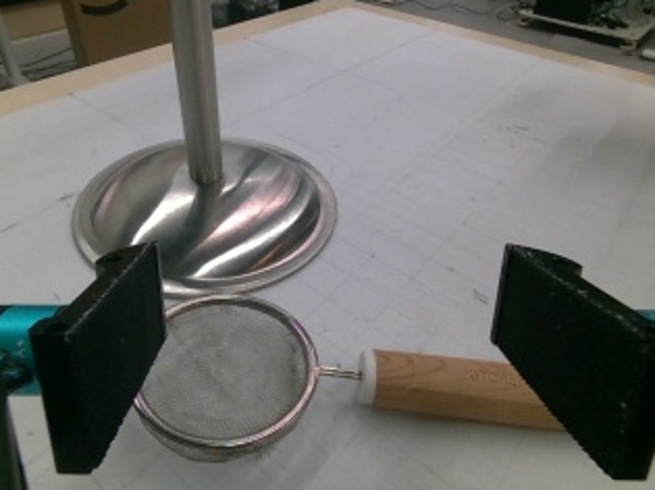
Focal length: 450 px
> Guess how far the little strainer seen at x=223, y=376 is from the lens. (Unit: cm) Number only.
17.7
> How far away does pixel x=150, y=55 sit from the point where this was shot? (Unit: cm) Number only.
42.3
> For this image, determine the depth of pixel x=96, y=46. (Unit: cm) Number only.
157.7
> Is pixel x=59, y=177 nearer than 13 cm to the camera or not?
no
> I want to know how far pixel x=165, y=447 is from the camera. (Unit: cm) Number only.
15.3
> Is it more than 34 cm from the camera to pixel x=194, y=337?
no
